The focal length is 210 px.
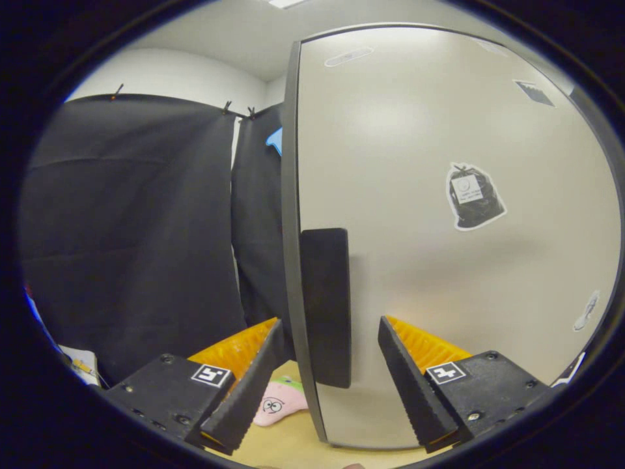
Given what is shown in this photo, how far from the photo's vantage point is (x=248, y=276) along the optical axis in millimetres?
939

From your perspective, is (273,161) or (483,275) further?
(273,161)

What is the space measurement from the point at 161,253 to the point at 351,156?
53.3 centimetres

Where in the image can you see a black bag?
(474, 195)

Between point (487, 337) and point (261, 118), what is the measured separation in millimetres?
1165

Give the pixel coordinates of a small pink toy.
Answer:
(278,402)

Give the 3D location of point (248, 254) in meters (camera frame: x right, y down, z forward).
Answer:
(-0.297, 0.103, 0.929)

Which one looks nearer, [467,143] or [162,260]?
[467,143]

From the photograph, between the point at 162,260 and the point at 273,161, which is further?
the point at 273,161

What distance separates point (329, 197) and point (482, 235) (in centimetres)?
12.9

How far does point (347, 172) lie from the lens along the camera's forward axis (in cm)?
16.3

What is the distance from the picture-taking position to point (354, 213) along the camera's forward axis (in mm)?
161

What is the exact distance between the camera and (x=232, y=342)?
9.9 centimetres

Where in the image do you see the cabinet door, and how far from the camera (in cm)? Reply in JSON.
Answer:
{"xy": [461, 260], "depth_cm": 12.6}

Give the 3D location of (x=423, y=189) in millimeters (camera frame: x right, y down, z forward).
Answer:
(83, -39, 138)

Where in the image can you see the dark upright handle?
[327, 306]

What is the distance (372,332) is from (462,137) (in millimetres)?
202

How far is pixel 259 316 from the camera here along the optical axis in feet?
3.075

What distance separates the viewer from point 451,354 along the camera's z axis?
0.237ft

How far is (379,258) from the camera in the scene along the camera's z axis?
154 mm

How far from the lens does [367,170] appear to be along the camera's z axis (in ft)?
0.513
